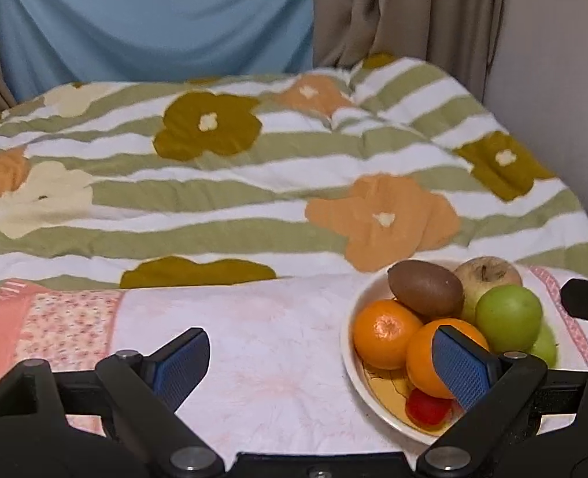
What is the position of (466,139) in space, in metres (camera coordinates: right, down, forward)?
(0.421, -0.244, 0.978)

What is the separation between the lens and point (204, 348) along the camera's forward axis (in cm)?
14.0

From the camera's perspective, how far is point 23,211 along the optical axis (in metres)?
0.78

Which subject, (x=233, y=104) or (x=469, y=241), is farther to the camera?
(x=233, y=104)

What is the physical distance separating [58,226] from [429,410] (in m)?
0.75

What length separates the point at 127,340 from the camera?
1.210 feet

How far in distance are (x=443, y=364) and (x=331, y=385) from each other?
223 mm

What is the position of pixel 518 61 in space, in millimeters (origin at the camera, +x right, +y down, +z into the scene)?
(710, -571, 1156)

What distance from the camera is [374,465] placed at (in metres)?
0.06

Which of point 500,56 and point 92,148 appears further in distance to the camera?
point 500,56

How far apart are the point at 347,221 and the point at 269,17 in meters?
0.94

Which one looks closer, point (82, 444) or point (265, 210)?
point (82, 444)

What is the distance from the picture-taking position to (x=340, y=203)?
801mm

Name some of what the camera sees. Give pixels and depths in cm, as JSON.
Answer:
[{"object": "bowl", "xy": [358, 385], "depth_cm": 30.4}]

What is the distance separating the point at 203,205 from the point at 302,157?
0.22 meters

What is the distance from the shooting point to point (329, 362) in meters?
0.35

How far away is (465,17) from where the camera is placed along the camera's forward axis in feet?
4.05

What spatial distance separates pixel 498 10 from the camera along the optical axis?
115.9 centimetres
